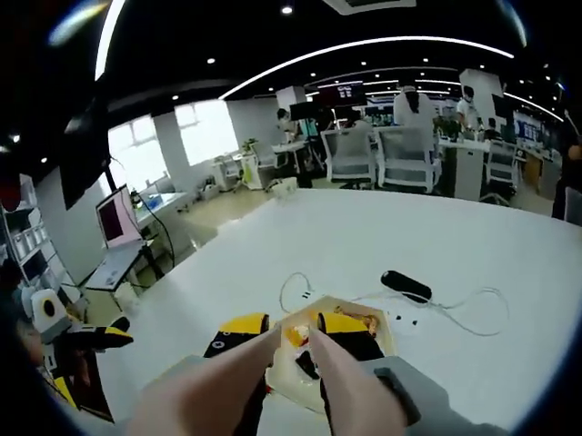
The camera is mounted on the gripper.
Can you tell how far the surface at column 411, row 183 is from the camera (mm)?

Depth: 1369 millimetres.

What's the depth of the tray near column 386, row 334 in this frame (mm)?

I'd say 244 millimetres.

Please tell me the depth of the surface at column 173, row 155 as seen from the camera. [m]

Roughly 3.86 metres.

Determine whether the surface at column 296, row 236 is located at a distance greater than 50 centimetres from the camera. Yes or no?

Yes.

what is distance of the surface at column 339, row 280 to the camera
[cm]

I'd say 41 centimetres.

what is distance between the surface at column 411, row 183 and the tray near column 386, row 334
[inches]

About 59 inches.

